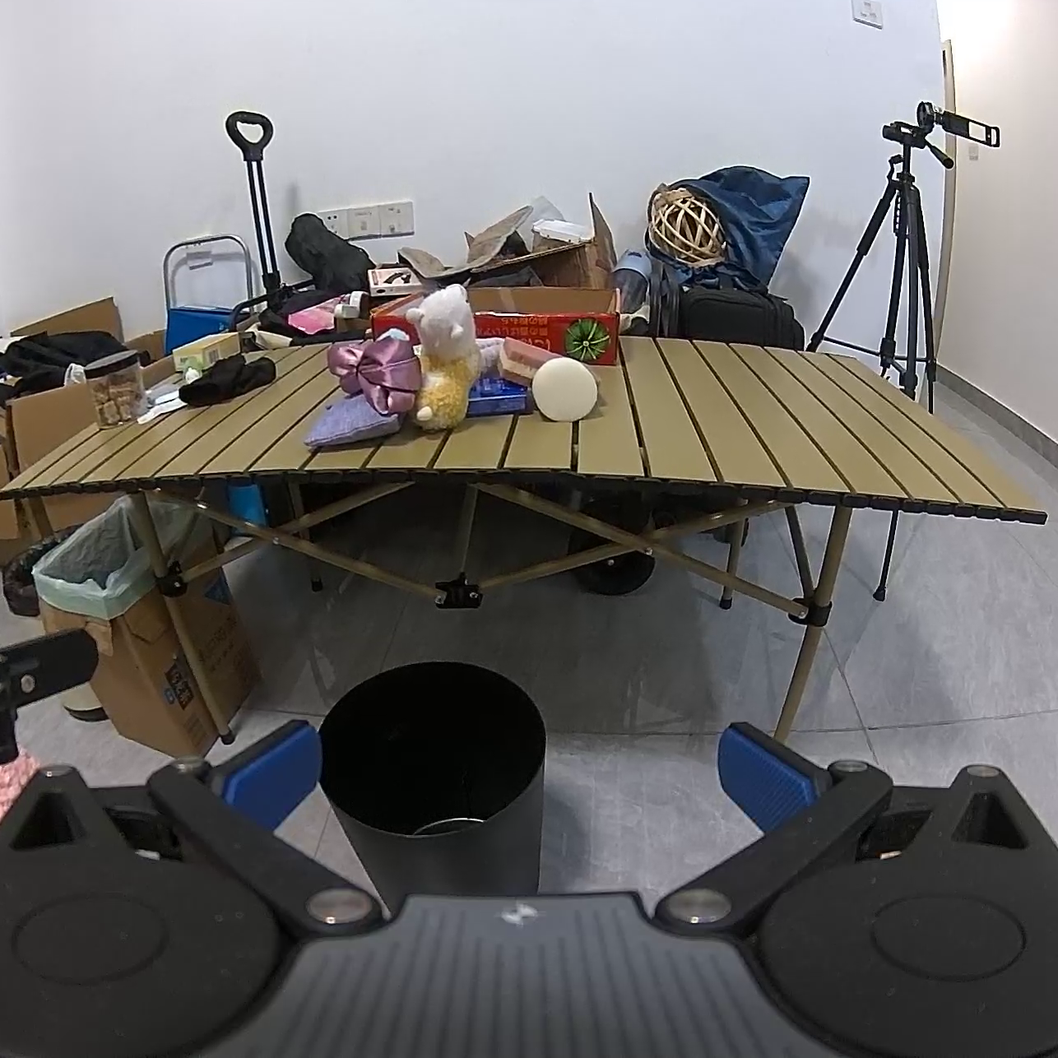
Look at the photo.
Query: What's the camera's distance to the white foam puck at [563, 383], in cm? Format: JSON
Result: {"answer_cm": 56}
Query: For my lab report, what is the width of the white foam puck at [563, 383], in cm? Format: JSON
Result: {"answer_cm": 6}
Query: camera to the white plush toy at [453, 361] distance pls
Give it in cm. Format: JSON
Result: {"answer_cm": 54}
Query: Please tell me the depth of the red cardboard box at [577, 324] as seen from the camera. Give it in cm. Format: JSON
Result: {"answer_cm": 73}
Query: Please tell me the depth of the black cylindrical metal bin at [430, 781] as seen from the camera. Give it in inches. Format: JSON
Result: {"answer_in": 28}
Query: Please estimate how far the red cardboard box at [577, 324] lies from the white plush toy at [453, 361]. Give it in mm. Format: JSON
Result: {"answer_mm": 259}
